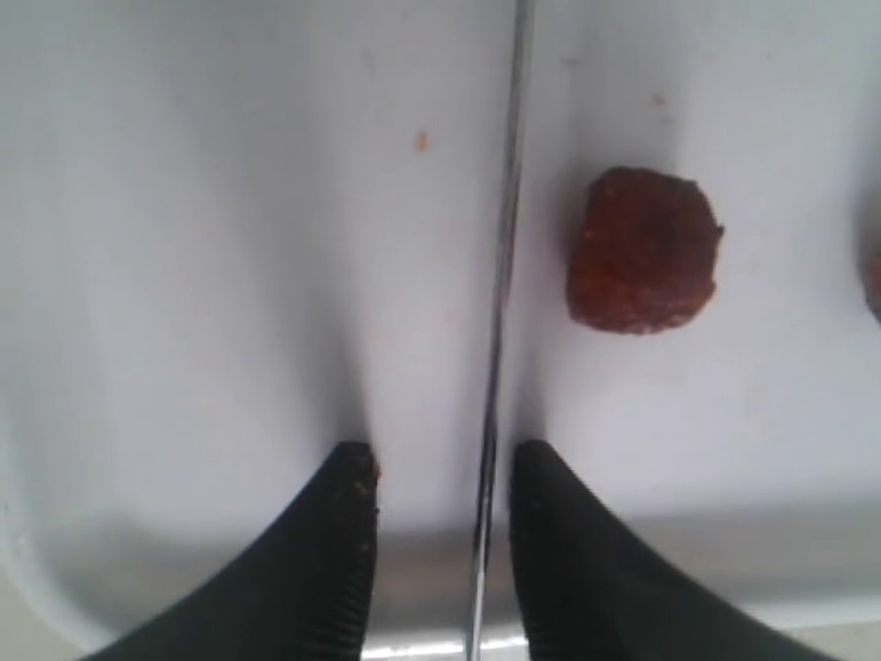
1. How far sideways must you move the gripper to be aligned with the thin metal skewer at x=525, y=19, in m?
0.012 m right
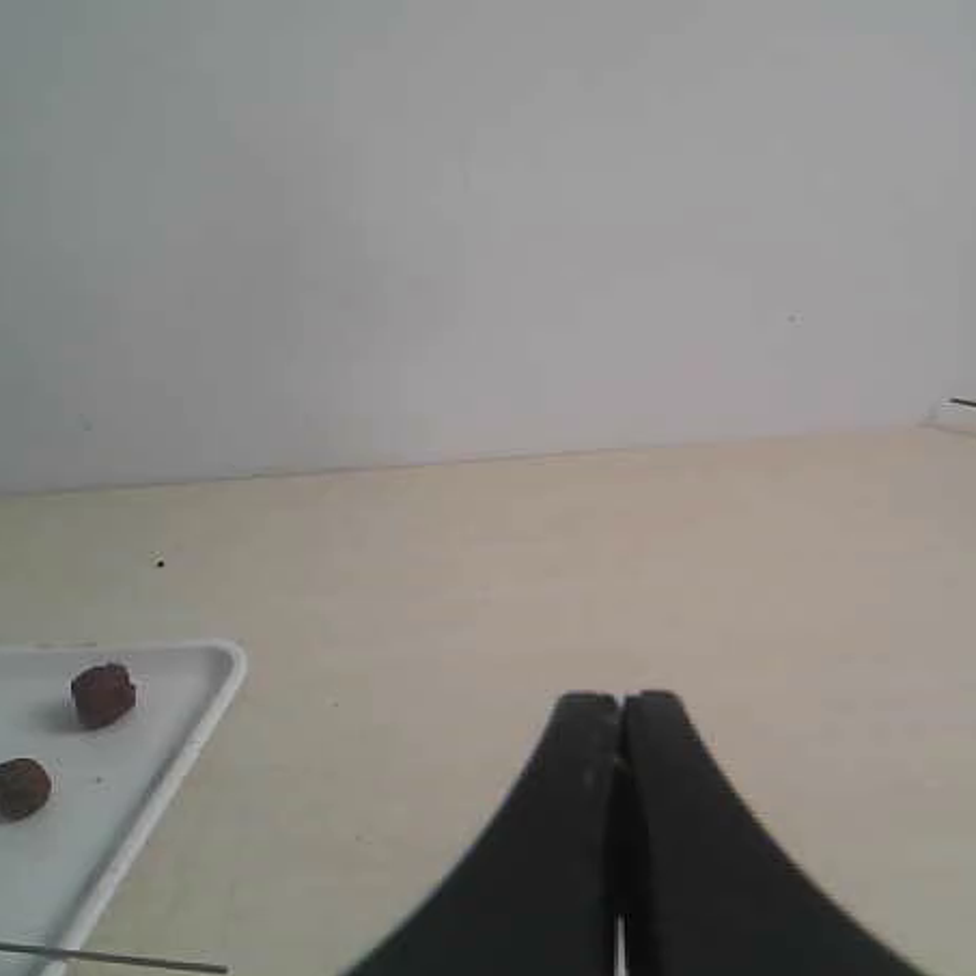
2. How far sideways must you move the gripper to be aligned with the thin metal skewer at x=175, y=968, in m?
0.144 m left
